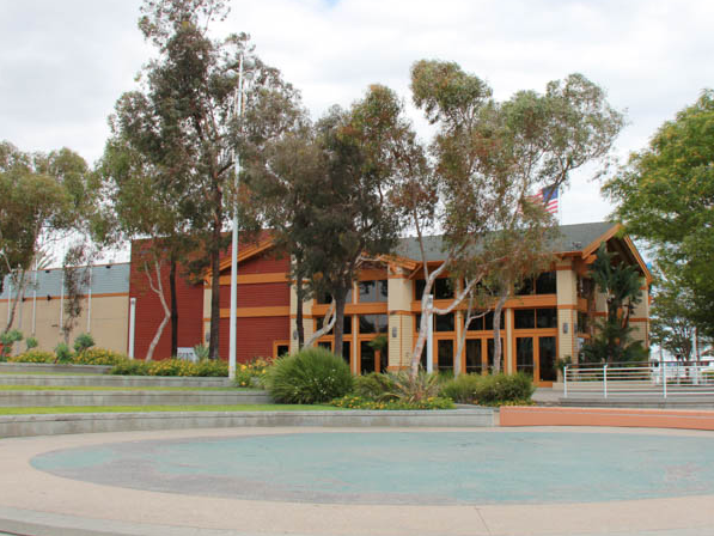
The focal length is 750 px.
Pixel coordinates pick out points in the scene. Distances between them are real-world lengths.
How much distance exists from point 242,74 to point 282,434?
52.5 ft

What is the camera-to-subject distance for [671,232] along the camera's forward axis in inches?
1110

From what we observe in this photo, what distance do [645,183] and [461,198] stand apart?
28.1ft

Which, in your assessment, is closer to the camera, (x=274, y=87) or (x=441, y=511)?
(x=441, y=511)

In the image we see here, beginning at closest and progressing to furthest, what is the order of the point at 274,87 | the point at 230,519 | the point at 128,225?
the point at 230,519 → the point at 274,87 → the point at 128,225

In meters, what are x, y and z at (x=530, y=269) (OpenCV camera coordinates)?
(6.61, 0.06, 28.45)

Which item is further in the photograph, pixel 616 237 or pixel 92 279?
pixel 92 279

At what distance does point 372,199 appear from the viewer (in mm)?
24121

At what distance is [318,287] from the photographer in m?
25.5

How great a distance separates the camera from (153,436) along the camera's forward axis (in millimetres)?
14496

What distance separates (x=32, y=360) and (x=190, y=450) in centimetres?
1793

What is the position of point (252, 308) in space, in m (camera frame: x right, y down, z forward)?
(-5.74, 2.20, 42.18)

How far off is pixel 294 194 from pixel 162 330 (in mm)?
22849

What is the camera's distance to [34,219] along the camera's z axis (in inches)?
1425

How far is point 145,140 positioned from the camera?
3038cm

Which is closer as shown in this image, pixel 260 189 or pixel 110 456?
pixel 110 456

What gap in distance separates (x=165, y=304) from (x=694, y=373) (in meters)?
27.1

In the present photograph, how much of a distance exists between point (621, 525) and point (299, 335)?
26443 millimetres

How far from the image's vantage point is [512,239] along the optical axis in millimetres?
25340

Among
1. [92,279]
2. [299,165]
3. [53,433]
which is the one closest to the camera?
[53,433]

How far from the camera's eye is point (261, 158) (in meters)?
25.3

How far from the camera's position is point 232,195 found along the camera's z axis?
2683 centimetres

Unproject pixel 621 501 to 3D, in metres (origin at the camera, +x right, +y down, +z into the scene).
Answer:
(2.52, 2.23, 7.15)
